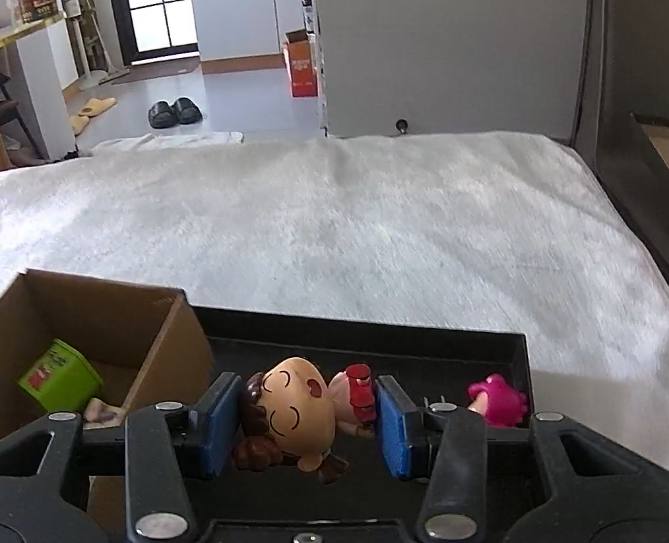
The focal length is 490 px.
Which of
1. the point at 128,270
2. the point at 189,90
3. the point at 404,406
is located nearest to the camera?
the point at 404,406

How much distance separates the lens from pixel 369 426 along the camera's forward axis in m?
0.13

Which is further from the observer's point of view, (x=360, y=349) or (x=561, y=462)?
(x=360, y=349)

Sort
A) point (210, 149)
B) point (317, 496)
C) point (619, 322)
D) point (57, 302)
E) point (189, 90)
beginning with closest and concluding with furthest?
point (317, 496)
point (57, 302)
point (619, 322)
point (210, 149)
point (189, 90)

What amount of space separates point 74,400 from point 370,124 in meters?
1.52

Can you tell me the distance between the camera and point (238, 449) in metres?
0.12

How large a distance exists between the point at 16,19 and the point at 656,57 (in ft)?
4.53

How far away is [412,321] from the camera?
424 millimetres

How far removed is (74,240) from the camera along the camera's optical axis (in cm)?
56.2

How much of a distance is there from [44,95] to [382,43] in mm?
1309

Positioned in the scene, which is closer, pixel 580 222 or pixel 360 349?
pixel 360 349

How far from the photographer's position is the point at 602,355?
370 millimetres

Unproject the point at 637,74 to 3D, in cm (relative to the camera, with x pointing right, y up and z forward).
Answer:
(50.9, 32.4, 65.7)

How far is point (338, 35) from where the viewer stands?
1.47 meters

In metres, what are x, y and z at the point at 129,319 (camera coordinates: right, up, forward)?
(-0.147, -0.035, 0.332)

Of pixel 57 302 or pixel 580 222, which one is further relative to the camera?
pixel 580 222

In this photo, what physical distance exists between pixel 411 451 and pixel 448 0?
5.269ft

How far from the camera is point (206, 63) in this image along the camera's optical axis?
266.2 cm

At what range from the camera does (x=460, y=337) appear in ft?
1.19

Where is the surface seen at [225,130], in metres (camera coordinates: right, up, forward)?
(-0.451, 0.587, 1.956)

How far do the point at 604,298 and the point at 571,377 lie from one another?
0.11m

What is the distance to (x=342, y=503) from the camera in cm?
28.9

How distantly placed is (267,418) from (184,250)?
0.44 meters
